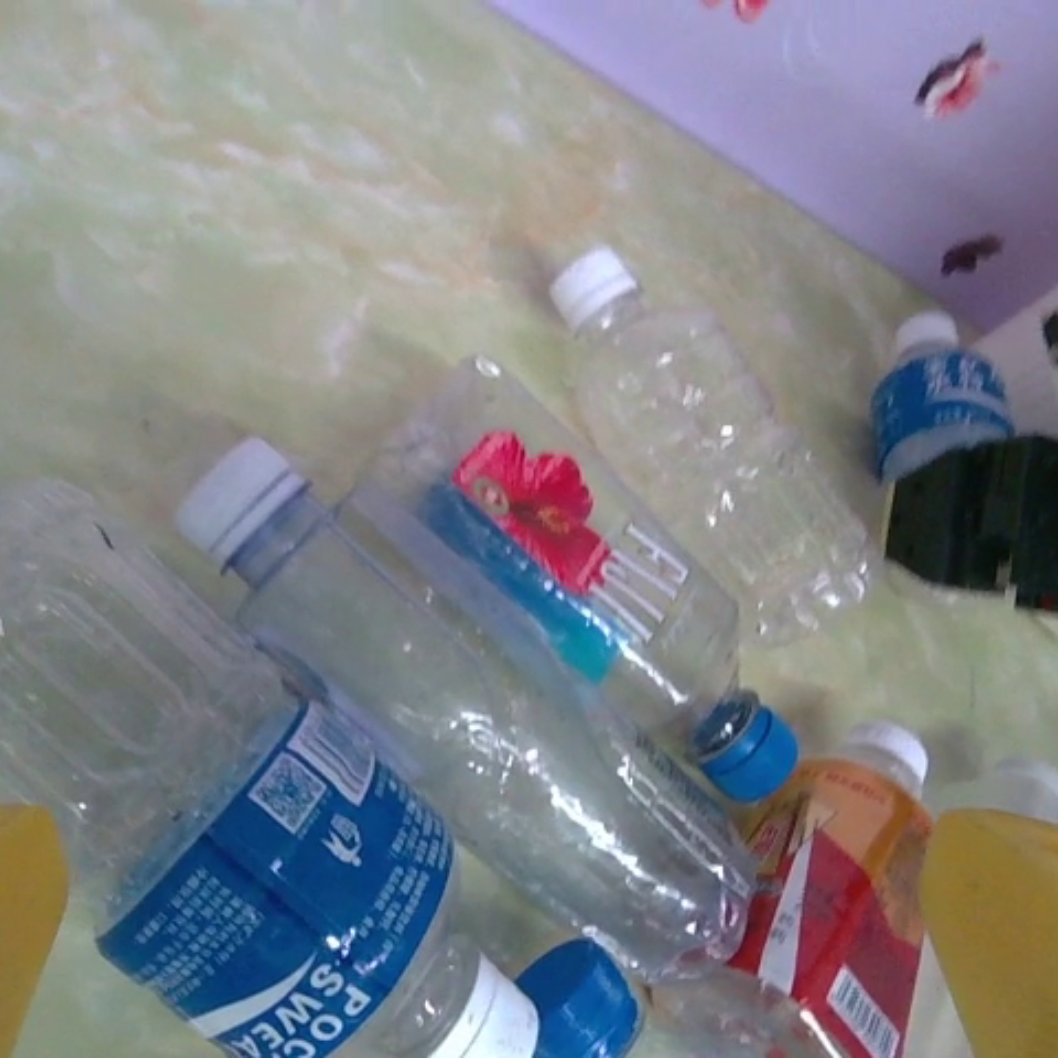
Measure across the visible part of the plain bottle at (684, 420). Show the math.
Physical span ~ 15.8 cm
Endpoints: (573, 265), (824, 617)
Span in pixels = sqrt((824 - 573)**2 + (617 - 265)**2) = 432 px
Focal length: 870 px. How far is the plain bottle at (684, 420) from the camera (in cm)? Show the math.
Depth = focal length * physical span / span in pixels = 870 * 15.8 / 432 = 31.8 cm
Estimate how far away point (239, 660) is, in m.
0.179
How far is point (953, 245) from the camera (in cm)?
61.3
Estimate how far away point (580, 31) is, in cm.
49.3
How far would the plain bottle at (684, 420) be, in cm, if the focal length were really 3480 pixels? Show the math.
Depth = focal length * physical span / span in pixels = 3480 * 15.8 / 432 = 127.3 cm
